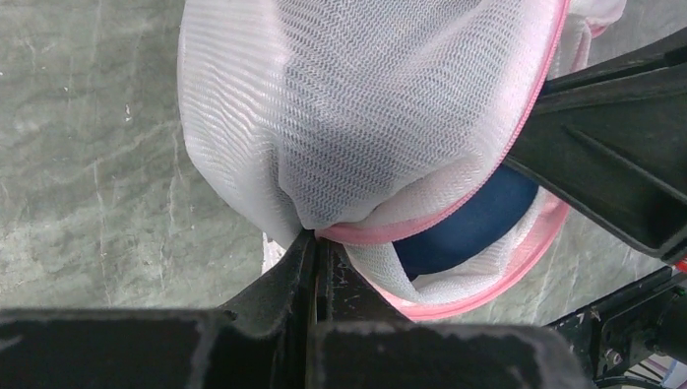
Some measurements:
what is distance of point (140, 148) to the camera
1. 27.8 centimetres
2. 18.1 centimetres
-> 2
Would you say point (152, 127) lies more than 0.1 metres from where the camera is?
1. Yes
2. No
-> 1
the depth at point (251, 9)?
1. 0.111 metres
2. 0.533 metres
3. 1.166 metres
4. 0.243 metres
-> 1
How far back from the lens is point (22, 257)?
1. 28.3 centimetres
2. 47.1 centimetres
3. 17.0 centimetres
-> 3
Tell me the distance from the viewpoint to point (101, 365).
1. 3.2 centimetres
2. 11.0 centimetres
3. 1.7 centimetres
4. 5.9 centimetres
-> 1
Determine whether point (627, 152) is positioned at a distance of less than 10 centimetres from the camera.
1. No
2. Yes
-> 1
